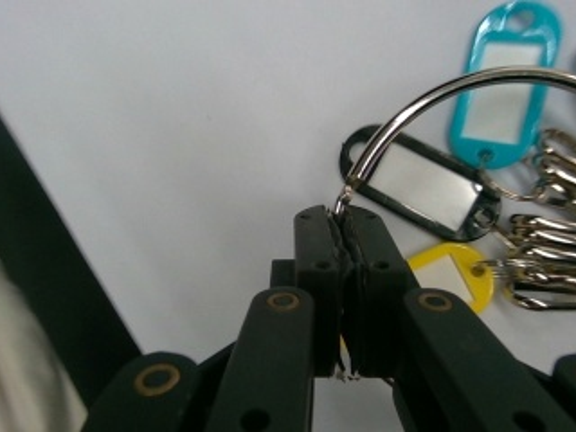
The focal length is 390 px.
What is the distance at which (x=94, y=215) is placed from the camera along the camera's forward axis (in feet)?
0.460

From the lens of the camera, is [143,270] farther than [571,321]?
Yes

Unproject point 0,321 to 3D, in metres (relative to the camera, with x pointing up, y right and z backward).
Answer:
(-0.056, -0.151, -0.210)

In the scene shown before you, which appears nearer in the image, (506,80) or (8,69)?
(506,80)

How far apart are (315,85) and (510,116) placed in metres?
0.057

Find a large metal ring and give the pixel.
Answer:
[459, 85]

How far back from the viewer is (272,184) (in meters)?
0.126

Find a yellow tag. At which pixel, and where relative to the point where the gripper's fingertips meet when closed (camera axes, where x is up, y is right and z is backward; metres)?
(450,270), offset (-0.009, 0.032, 0.007)

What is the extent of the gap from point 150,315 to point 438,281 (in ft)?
0.307

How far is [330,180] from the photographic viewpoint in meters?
0.121

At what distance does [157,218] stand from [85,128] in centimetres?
4.4

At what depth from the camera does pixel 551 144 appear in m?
0.102

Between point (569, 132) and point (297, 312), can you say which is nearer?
point (297, 312)

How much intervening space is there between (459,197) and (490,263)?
0.065 ft

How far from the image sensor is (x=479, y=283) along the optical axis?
0.338ft

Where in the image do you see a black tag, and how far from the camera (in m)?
(425, 186), 0.110 m

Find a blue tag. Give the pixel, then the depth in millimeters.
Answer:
(495, 114), 107 millimeters

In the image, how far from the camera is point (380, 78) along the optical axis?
0.392ft

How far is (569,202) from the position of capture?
99 mm

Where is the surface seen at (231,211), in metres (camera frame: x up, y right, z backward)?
(0.001, -0.018, -0.129)

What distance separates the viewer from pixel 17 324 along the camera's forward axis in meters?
0.213
